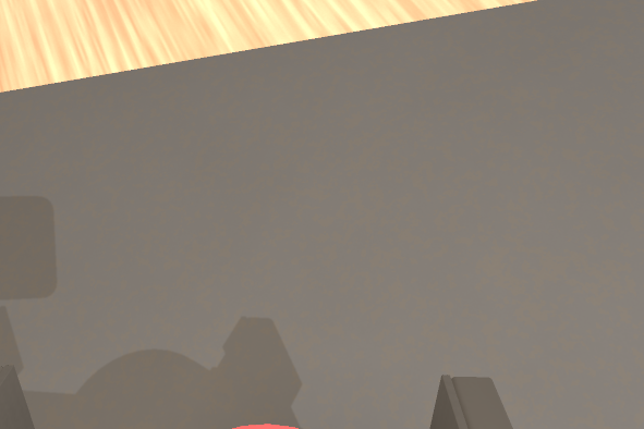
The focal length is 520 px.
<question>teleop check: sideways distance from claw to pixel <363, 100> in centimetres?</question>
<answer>Right by 4 cm.</answer>
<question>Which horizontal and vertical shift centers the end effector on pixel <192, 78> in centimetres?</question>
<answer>Left by 4 cm and up by 2 cm.</answer>
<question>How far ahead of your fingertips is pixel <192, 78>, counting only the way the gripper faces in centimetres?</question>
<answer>18 cm.</answer>
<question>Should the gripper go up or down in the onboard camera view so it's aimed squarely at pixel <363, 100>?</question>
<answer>Up.</answer>
